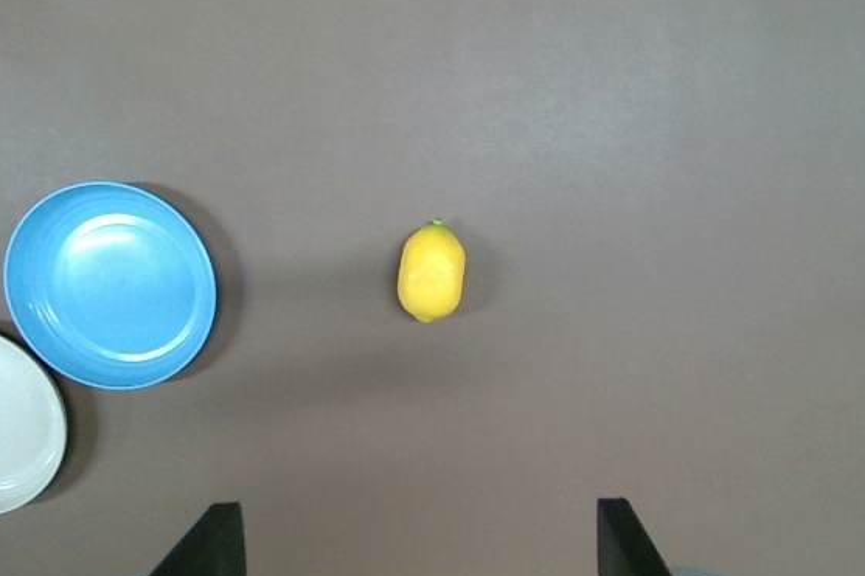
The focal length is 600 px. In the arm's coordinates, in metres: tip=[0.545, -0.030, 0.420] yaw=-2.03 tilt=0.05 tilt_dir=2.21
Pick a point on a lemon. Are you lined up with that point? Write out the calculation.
Lemon: pixel (429, 272)
Spot straight below the gripper: (455, 290)
Gap right in the picture ~ -0.022 m
Gap up in the picture ~ 0.017 m
Picture right, in the arm's axes = (cos(yaw), sin(yaw)) = (cos(-2.03), sin(-2.03)) = (-0.443, -0.896)
Picture up, in the arm's axes = (-sin(yaw), cos(yaw)) = (0.896, -0.443)
Move = gap right * picture right + gap up * picture up = -0.022 * (-0.443, -0.896) + 0.017 * (0.896, -0.443) = (0.025, 0.012) m
New position = tip + move = (0.545, -0.030) + (0.025, 0.012) = (0.570, -0.018) m
Distance to move = sqrt(0.025**2 + 0.012**2) = 0.028 m
Lined up (within 0.02 m)? 0.028 >= 0.02, so no
